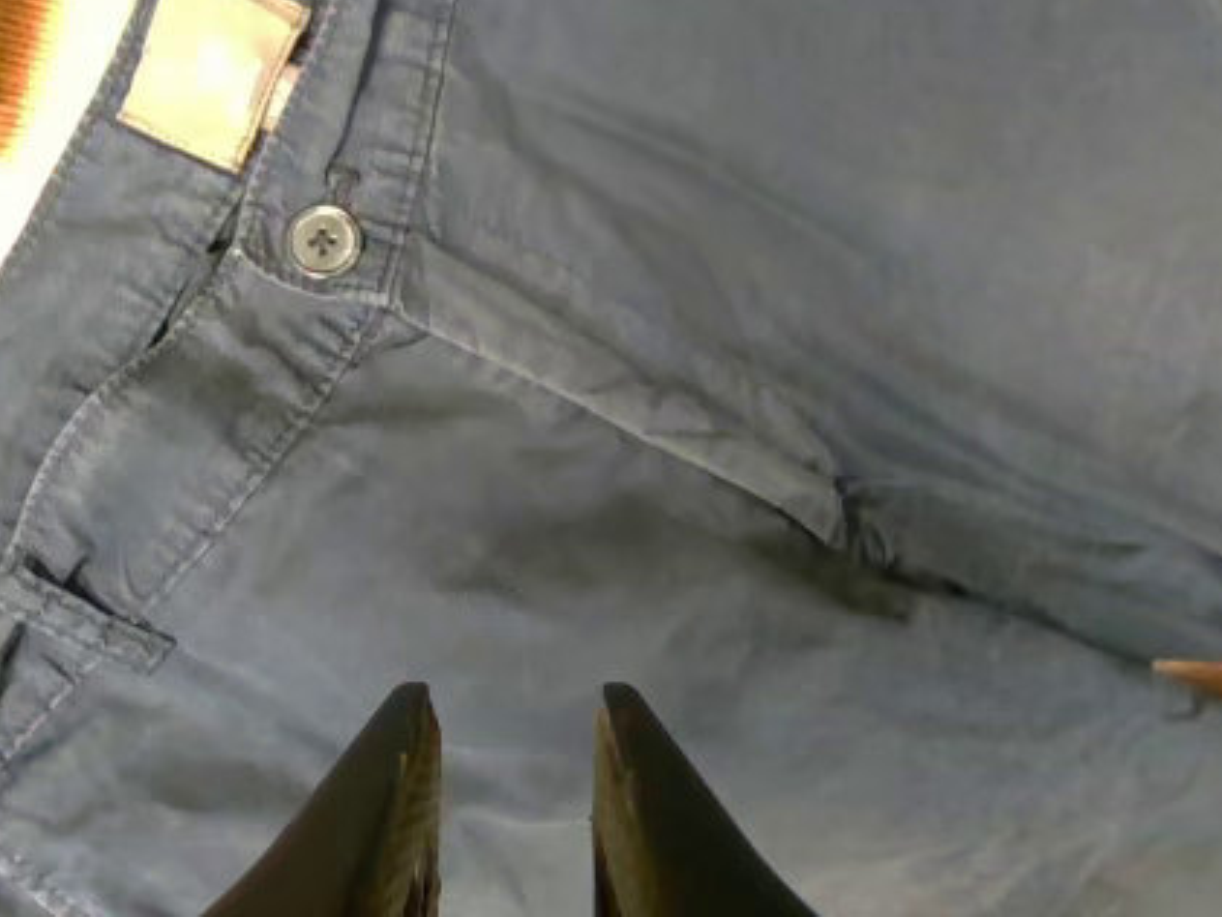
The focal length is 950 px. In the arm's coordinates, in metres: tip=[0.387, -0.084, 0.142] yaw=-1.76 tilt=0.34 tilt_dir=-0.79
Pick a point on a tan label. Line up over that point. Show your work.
Tan label: at (227, 27)
Spot straight below the gripper: (404, 424)
Gap right in the image ~ -0.040 m
Gap up in the image ~ 0.096 m
Image right, in the arm's axes = (cos(yaw), sin(yaw)) = (cos(-1.76), sin(-1.76)) = (-0.188, -0.982)
Image up, in the arm's axes = (-sin(yaw), cos(yaw)) = (0.982, -0.188)
Move = gap right * image right + gap up * image up = -0.040 * (-0.188, -0.982) + 0.096 * (0.982, -0.188) = (0.102, 0.021) m
New position = tip + move = (0.387, -0.084) + (0.102, 0.021) = (0.489, -0.063) m
Length of the move = sqrt(0.102**2 + 0.021**2) = 0.104 m
Lined up before the move (within 0.02 m)? 0.104 >= 0.02, so no
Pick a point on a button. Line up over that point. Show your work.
Button: at (326, 233)
Spot straight below the gripper: (404, 424)
Gap right in the image ~ -0.018 m
Gap up in the image ~ 0.048 m
Image right, in the arm's axes = (cos(yaw), sin(yaw)) = (cos(-1.76), sin(-1.76)) = (-0.188, -0.982)
Image up, in the arm's axes = (-sin(yaw), cos(yaw)) = (0.982, -0.188)
Move = gap right * image right + gap up * image up = -0.018 * (-0.188, -0.982) + 0.048 * (0.982, -0.188) = (0.051, 0.009) m
New position = tip + move = (0.387, -0.084) + (0.051, 0.009) = (0.438, -0.075) m
Length of the move = sqrt(0.051**2 + 0.009**2) = 0.052 m
Lined up before the move (within 0.02 m)? 0.052 >= 0.02, so no
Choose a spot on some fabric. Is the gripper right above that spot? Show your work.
Fabric: at (849, 396)
Spot straight below the gripper: (404, 424)
Gap right in the image ~ 0.124 m
Gap up in the image ~ 0.005 m
Image right, in the arm's axes = (cos(yaw), sin(yaw)) = (cos(-1.76), sin(-1.76)) = (-0.188, -0.982)
Image up, in the arm's axes = (-sin(yaw), cos(yaw)) = (0.982, -0.188)
Move = gap right * image right + gap up * image up = 0.124 * (-0.188, -0.982) + 0.005 * (0.982, -0.188) = (-0.018, -0.123) m
New position = tip + move = (0.387, -0.084) + (-0.018, -0.123) = (0.369, -0.207) m
Length of the move = sqrt((-0.018)**2 + (-0.123)**2) = 0.124 m
Lined up (within 0.02 m)? 0.124 >= 0.02, so no
